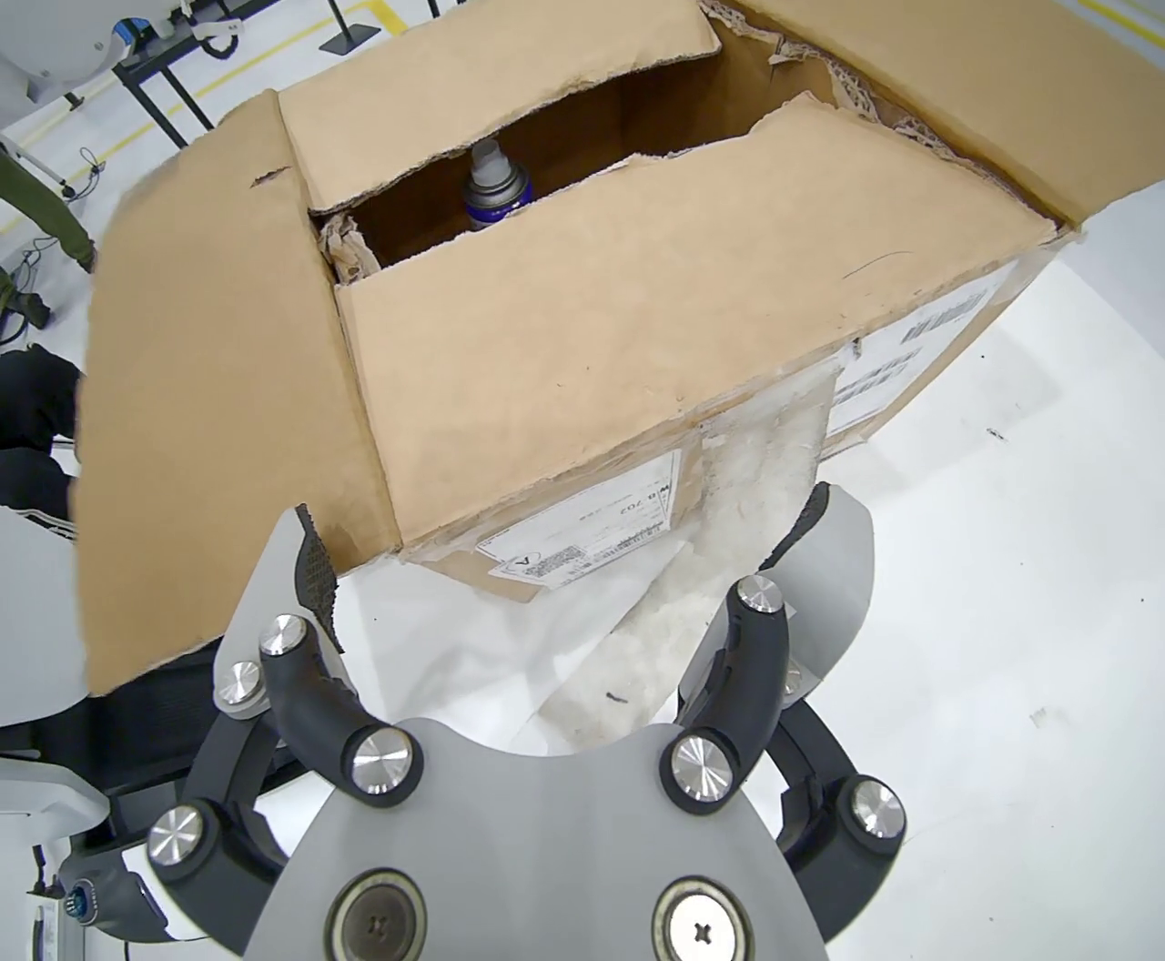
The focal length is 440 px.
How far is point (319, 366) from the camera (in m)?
0.159
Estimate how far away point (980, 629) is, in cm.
21.8
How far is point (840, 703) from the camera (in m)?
0.221
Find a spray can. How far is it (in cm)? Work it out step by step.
Location: (499, 185)
Endpoints: (463, 194), (520, 165)
Size in the image = sqrt((520 - 463)**2 + (194 - 165)**2) = 64 px
Physical size ~ 3.9 cm
Depth = focal length * physical size / size in the image = 440 * 3.9 / 64 = 26.8 cm
